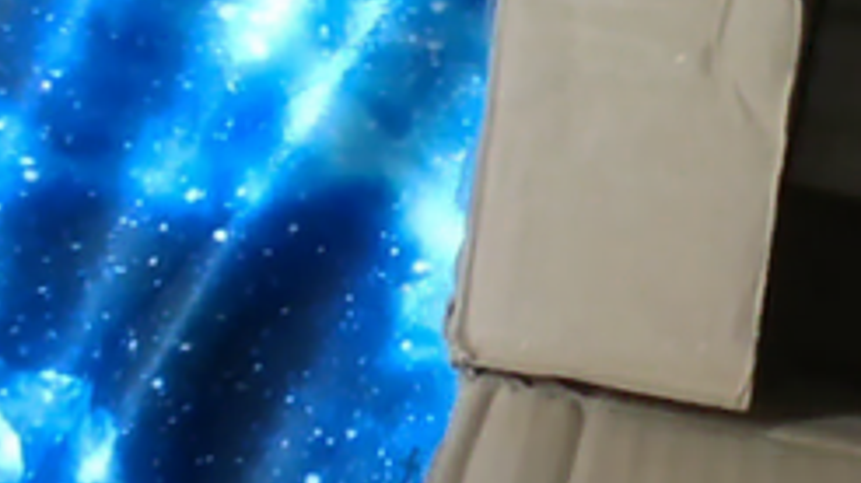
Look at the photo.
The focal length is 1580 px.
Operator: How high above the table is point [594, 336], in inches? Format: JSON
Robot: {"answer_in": 5.8}
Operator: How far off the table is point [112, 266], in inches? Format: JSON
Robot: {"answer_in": 0.0}
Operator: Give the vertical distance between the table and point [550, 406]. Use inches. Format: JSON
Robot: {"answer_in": 5.8}
